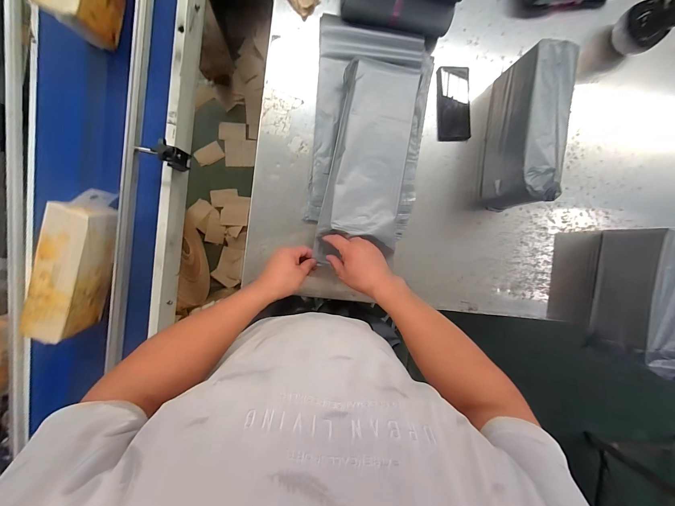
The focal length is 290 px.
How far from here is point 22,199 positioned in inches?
29.37

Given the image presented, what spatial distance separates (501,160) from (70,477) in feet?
2.566

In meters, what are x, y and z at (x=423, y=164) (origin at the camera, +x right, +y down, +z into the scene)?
(0.205, -0.211, 0.681)

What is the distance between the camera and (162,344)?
381mm

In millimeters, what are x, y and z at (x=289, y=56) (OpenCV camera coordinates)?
(-106, -438, 639)

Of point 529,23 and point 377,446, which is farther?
point 529,23

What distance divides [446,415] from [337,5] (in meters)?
0.812

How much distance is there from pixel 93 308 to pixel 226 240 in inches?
27.30

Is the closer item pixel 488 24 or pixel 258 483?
pixel 258 483

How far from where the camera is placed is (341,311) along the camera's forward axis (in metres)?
0.691

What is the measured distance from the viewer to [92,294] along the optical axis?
73.2 cm

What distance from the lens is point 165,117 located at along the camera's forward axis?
0.741 meters

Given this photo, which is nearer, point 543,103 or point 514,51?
point 543,103

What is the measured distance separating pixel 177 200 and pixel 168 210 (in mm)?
47

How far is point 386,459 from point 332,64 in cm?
71.4

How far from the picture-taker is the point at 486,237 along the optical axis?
2.312 feet

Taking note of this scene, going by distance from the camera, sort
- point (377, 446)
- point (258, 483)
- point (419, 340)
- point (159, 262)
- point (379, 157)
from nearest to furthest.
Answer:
point (258, 483)
point (377, 446)
point (419, 340)
point (379, 157)
point (159, 262)

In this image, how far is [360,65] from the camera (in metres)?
0.560

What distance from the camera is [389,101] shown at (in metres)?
0.563

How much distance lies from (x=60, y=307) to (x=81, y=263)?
0.380 feet

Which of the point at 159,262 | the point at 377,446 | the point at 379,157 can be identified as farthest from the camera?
the point at 159,262

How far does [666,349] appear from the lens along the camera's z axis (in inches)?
23.96

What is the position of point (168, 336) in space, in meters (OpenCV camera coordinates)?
(-0.229, 0.114, 0.388)
